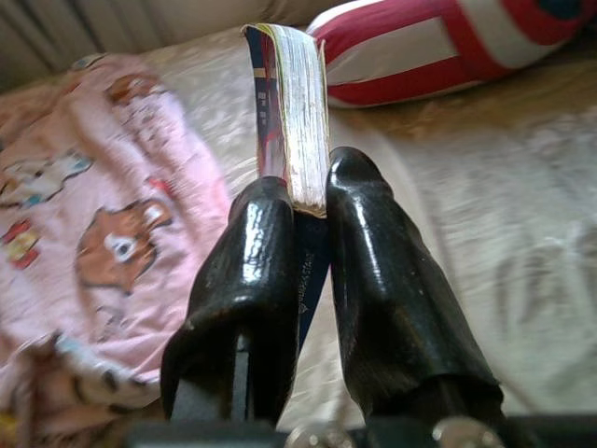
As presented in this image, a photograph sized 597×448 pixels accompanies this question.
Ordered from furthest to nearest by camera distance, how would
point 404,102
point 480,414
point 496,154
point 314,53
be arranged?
1. point 404,102
2. point 496,154
3. point 314,53
4. point 480,414

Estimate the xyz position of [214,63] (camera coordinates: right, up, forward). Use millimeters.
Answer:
(-237, 465, 1089)

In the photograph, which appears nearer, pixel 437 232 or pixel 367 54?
pixel 437 232

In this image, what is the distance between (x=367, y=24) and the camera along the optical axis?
2.237 ft

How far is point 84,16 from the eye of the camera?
1155 mm

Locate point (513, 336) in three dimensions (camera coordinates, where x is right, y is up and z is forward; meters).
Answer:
(0.253, -0.132, 0.425)

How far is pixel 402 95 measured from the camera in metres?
0.740

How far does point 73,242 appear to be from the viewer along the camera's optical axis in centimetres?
63.5

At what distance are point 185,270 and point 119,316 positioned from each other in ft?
0.342

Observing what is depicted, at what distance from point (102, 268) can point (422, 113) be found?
25.73 inches

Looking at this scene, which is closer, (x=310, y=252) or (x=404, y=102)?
(x=310, y=252)

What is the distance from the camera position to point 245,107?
34.80 inches

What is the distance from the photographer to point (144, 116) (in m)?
0.836

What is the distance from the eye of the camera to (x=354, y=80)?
718 millimetres

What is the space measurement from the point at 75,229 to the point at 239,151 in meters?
0.334

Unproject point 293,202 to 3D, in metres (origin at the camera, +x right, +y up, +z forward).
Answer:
(0.000, 0.004, 0.086)

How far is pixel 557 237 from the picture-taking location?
19.86 inches

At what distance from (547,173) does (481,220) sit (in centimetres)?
15.5

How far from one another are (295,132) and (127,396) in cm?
39.3

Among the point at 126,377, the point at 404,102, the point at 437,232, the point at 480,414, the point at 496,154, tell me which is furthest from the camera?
the point at 404,102

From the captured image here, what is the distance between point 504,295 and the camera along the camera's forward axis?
0.461 m

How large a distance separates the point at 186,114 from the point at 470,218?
68.5 cm

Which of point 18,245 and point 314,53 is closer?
point 314,53
